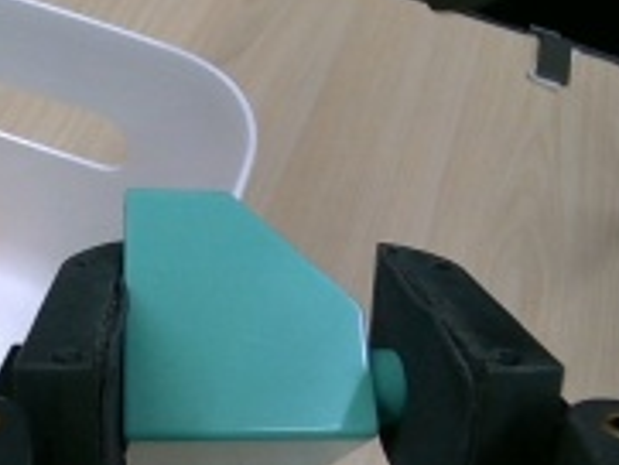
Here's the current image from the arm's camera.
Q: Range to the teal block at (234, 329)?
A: 9.2 centimetres.
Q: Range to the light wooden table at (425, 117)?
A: 44.9 centimetres.
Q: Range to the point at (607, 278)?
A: 40.4 centimetres.
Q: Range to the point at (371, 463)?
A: 31.4 centimetres.
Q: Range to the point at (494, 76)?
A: 48.4 centimetres.
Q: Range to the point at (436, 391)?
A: 8.2 centimetres.
